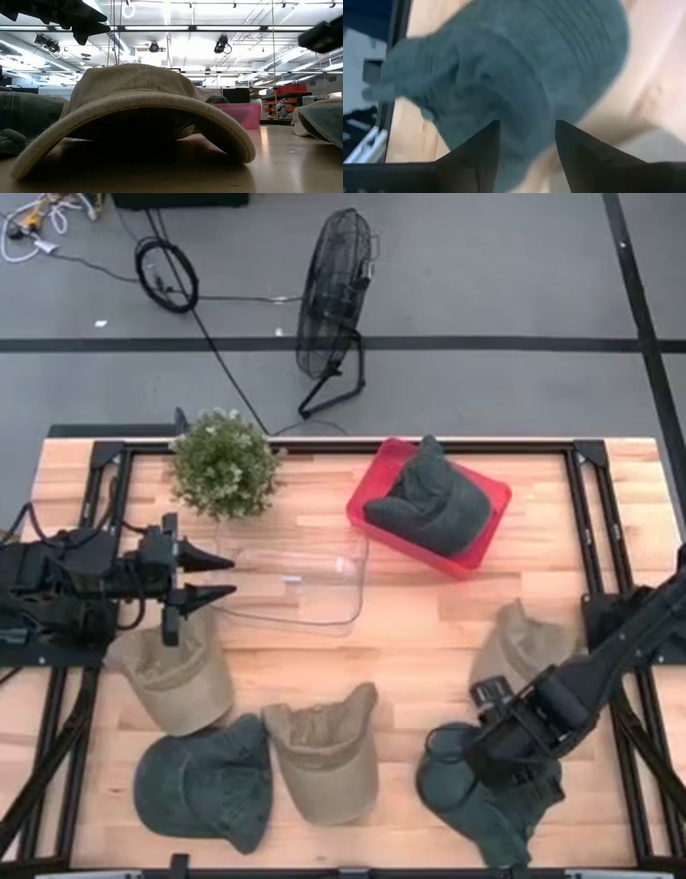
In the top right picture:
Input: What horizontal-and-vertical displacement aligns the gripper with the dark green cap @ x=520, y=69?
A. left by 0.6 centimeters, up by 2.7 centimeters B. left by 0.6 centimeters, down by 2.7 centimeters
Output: A.
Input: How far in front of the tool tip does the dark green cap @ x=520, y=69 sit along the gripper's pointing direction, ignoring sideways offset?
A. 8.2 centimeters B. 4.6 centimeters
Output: B.
